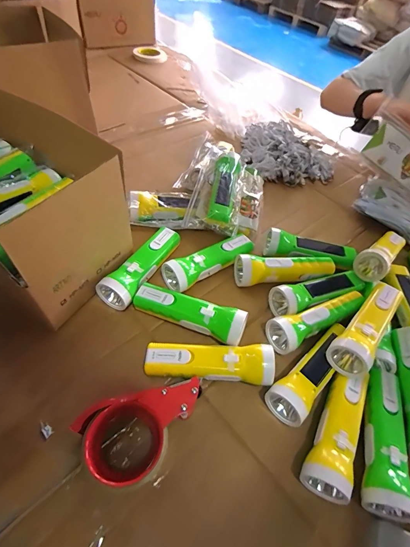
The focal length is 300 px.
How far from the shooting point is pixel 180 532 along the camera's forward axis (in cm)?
33.5

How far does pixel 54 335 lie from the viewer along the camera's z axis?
44.4 cm

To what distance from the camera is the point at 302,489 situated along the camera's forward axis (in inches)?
13.38

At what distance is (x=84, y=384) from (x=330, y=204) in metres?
0.616

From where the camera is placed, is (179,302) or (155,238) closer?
(179,302)

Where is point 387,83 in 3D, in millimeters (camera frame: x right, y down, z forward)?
(478, -497, 803)

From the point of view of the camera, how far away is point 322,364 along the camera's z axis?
41.4 centimetres

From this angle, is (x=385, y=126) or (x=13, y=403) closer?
(x=13, y=403)

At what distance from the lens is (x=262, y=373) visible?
384mm

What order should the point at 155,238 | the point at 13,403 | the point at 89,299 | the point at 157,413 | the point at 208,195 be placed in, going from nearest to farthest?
the point at 157,413 < the point at 13,403 < the point at 89,299 < the point at 155,238 < the point at 208,195

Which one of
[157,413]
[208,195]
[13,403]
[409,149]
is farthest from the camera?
[409,149]

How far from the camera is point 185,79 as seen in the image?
105.1 centimetres

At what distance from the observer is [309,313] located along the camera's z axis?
0.449 meters

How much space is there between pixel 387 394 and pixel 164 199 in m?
0.476

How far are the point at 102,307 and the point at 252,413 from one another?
0.270m

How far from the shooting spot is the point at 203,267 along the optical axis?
48.9cm

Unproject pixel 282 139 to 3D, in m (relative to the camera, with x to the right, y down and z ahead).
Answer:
(0.192, -0.331, 0.759)

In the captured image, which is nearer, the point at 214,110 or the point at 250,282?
the point at 250,282

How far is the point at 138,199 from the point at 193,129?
1.217 feet

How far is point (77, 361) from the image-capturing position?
1.398 feet

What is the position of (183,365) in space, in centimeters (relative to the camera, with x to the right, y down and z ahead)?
(-2.8, 12.0, 38.8)

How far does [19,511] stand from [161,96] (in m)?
1.028

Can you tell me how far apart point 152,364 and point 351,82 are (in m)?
0.898
